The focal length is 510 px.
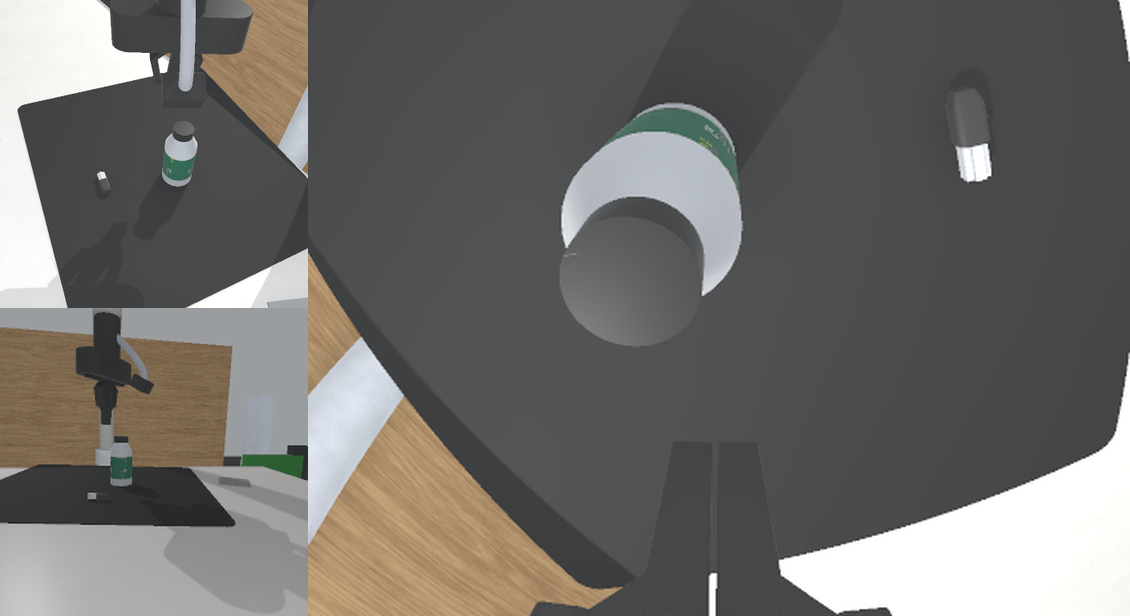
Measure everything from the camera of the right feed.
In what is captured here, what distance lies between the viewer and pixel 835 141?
0.621 ft

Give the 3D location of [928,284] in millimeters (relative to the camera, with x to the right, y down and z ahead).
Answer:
(96, -11, 220)

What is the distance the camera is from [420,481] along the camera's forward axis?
537 mm

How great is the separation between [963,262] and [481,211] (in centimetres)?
21.6

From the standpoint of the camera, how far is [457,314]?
23.0cm

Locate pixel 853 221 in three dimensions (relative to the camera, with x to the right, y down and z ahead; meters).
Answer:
(0.056, -0.036, 0.206)

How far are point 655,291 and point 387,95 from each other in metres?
0.173

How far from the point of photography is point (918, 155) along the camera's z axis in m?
0.191

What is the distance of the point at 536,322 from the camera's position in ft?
0.762

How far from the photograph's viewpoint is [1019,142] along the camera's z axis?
0.608 ft

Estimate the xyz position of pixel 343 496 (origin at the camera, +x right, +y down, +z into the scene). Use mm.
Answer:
(-409, 206, 426)

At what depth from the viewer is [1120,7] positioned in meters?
0.150

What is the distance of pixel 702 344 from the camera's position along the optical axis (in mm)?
237

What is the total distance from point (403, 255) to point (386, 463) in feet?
1.418

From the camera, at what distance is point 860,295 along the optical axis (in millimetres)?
223

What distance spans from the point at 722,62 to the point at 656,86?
0.027m

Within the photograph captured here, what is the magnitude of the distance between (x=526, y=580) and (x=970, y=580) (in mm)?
567
